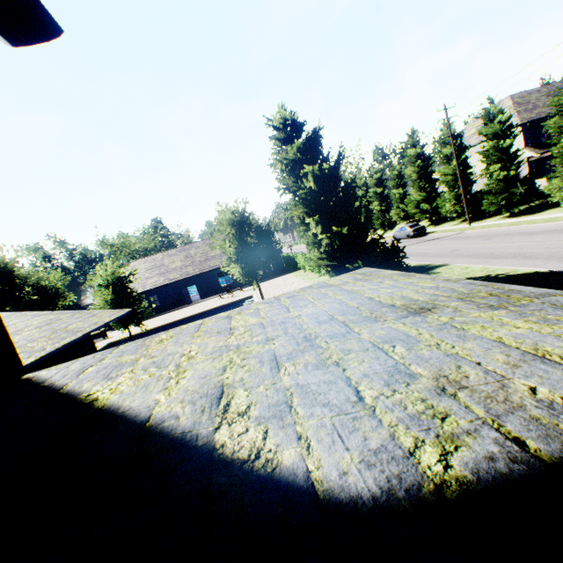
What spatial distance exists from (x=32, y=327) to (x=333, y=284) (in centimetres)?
1020

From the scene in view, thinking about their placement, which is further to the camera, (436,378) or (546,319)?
(546,319)

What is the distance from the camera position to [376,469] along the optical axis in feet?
3.21

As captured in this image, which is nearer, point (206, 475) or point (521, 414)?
point (206, 475)

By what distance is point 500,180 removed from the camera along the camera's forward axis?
25703mm

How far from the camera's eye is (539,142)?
30.1 meters

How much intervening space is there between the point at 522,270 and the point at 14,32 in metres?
16.1

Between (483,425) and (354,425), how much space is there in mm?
506

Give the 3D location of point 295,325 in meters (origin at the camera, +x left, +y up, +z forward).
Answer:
(-0.14, -0.45, 2.90)

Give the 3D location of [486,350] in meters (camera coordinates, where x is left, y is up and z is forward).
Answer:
(-1.32, -0.45, 1.82)

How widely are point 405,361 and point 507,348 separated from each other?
672 mm

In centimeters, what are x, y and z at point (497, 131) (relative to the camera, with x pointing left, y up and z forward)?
(-1902, 1321, 2480)

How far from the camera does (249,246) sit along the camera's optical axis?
17.9 m

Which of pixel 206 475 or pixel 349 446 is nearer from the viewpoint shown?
pixel 206 475

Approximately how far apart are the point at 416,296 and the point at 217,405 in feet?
9.75

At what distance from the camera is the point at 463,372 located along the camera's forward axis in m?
1.57

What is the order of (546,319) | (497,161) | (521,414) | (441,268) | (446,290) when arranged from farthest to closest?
(497,161) → (441,268) → (446,290) → (546,319) → (521,414)

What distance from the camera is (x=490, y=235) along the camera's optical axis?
21.6 meters

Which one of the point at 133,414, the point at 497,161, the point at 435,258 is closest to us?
the point at 133,414

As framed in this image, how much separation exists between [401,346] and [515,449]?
105cm

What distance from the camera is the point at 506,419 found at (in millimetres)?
1159

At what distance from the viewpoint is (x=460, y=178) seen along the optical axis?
27875mm

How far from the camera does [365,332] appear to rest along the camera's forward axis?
7.91ft
